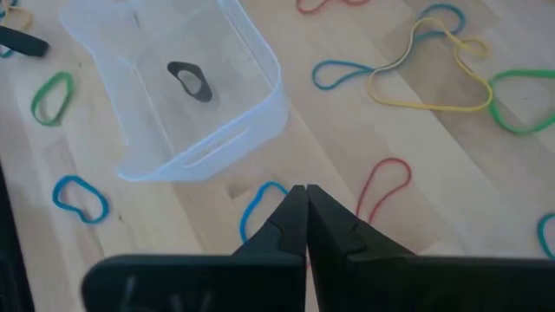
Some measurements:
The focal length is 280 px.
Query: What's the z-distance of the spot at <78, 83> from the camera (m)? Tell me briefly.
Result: The range from the camera to the spot at <78, 83> is 0.333 m.
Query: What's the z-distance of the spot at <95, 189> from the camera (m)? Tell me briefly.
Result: The range from the camera to the spot at <95, 189> is 0.294 m.
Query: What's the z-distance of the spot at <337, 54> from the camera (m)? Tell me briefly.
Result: The range from the camera to the spot at <337, 54> is 0.267 m.
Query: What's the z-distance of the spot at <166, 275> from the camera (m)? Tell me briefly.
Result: The range from the camera to the spot at <166, 275> is 0.034 m.
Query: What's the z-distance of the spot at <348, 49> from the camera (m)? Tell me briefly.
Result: The range from the camera to the spot at <348, 49> is 0.266 m.
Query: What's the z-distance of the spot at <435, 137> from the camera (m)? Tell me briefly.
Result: The range from the camera to the spot at <435, 137> is 0.232 m.
